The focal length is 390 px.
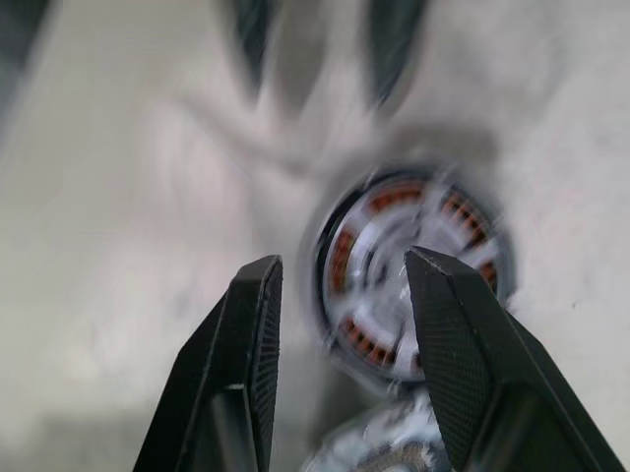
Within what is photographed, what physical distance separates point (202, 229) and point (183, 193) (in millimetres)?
17

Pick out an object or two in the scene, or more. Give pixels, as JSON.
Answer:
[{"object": "housing", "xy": [394, 295]}]

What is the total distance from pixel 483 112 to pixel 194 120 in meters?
0.147

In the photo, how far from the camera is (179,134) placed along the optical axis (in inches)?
6.46

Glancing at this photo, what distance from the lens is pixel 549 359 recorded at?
0.063 metres

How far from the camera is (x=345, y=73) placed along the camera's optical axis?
187mm

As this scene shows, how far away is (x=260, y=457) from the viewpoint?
0.067 m

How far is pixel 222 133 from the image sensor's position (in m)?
0.170

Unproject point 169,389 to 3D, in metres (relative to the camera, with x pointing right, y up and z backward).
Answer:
(-0.022, -0.024, -0.061)

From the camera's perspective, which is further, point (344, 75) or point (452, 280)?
point (344, 75)

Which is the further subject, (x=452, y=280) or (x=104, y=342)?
(x=104, y=342)

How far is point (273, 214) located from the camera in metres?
0.174

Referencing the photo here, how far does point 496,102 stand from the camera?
8.13 inches

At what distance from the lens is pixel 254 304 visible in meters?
0.073

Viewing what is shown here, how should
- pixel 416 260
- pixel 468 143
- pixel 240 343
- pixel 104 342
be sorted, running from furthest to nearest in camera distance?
pixel 468 143
pixel 104 342
pixel 416 260
pixel 240 343

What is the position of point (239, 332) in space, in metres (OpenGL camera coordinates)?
(-0.012, -0.017, -0.067)

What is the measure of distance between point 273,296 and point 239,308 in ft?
0.044

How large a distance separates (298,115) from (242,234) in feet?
0.201
